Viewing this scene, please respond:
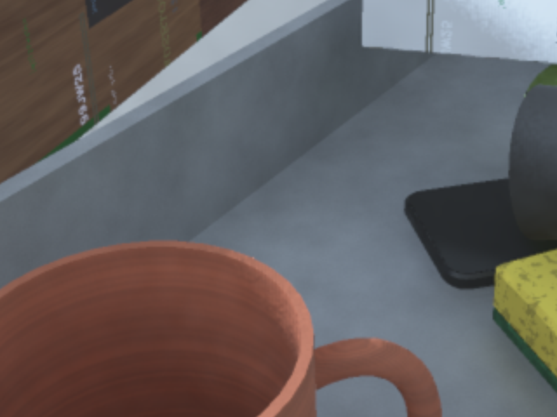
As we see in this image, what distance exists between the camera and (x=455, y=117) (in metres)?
0.557

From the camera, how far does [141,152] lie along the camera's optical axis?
416mm

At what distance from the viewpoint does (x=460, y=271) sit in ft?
1.368

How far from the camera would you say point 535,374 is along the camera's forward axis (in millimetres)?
373

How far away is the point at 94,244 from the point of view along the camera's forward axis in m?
0.408

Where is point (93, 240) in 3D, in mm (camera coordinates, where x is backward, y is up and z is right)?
(-406, -12, -74)

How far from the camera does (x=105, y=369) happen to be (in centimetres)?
30.3

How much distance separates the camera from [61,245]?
392 mm

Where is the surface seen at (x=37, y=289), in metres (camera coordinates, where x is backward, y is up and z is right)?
(-0.278, -0.021, -0.065)

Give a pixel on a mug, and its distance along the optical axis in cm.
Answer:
[154,397], 31.3 cm

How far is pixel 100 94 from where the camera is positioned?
0.885 metres
